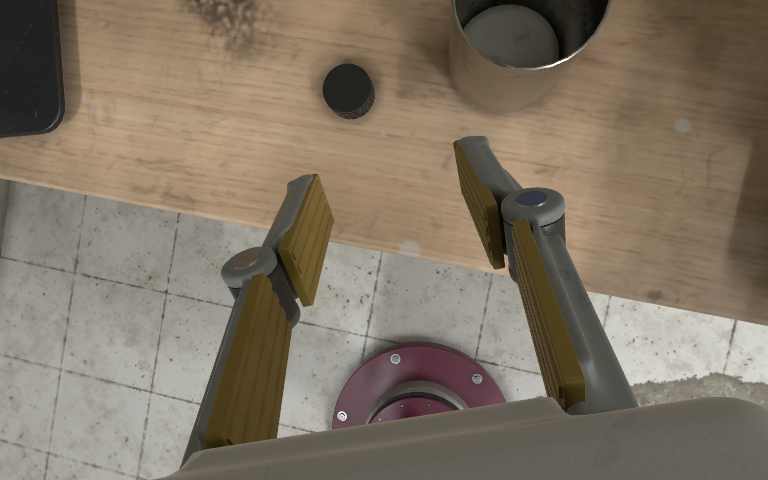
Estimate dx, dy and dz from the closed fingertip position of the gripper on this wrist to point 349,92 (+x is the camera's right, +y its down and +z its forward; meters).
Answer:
(-0.026, -0.084, 0.124)

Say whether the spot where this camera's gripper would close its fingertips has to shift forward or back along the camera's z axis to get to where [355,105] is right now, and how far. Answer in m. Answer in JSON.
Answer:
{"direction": "forward", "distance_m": 0.124}

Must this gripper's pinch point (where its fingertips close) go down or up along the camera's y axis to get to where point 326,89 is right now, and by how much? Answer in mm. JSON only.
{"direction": "up", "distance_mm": 87}

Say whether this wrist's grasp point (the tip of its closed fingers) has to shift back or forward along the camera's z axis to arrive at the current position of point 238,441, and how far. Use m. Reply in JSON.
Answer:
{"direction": "back", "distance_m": 0.084}

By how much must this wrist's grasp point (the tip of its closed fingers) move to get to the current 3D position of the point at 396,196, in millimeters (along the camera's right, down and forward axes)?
(6, -16, 138)

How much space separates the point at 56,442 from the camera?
4.419 feet

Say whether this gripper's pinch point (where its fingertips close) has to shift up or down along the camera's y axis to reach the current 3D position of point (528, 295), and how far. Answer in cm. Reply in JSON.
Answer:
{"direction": "down", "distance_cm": 2.8}

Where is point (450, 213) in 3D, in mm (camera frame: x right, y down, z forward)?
(46, -18, 305)

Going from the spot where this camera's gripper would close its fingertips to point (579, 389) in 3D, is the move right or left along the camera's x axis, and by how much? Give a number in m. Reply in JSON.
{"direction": "right", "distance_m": 0.030}

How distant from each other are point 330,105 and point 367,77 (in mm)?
31

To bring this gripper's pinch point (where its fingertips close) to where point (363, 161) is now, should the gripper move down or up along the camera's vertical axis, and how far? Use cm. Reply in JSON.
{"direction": "up", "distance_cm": 4.1}

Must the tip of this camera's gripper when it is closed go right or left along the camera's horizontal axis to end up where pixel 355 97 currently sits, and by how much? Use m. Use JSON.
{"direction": "left", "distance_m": 0.022}

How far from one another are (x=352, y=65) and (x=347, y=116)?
3.3cm

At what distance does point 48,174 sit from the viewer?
1.128 feet

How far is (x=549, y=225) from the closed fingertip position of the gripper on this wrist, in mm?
69

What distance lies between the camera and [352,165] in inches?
12.33

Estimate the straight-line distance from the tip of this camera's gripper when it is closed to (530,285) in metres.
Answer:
0.08

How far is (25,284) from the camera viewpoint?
52.92 inches

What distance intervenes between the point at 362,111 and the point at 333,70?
3.3cm

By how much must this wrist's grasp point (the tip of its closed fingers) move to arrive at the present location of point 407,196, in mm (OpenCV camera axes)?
(14, -16, 137)
